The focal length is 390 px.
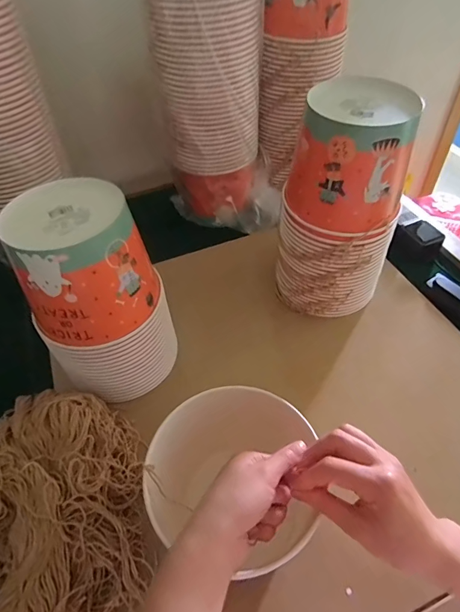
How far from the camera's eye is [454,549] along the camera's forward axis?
0.287 metres

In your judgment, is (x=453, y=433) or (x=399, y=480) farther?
(x=453, y=433)

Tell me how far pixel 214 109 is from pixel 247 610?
64.7 centimetres

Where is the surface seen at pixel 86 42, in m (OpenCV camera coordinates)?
(-0.293, -0.539, 0.790)

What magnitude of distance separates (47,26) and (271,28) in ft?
1.465

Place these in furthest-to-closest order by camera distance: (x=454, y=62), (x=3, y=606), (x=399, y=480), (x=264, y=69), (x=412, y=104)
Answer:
(x=454, y=62), (x=264, y=69), (x=412, y=104), (x=3, y=606), (x=399, y=480)

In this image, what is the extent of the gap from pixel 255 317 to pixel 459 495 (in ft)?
1.781

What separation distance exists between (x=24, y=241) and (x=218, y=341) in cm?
57.9

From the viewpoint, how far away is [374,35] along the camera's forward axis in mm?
1236

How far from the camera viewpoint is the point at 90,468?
1.436ft

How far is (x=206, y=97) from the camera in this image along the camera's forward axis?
1.919 feet

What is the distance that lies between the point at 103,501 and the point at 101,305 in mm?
214

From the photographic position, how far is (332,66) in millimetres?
649

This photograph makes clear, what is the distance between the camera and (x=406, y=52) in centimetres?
122.1

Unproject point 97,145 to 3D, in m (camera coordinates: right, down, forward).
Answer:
(-0.296, -0.359, 0.863)

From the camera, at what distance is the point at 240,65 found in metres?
0.583

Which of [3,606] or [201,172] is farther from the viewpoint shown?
[201,172]

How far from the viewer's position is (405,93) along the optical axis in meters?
0.451

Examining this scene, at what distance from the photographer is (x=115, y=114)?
866 millimetres

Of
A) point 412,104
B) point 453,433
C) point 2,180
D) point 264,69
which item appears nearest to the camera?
point 412,104

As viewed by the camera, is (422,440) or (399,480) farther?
(422,440)

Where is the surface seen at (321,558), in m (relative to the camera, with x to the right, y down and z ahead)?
(0.098, 0.272, 0.415)

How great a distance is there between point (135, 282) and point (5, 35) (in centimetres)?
35.6
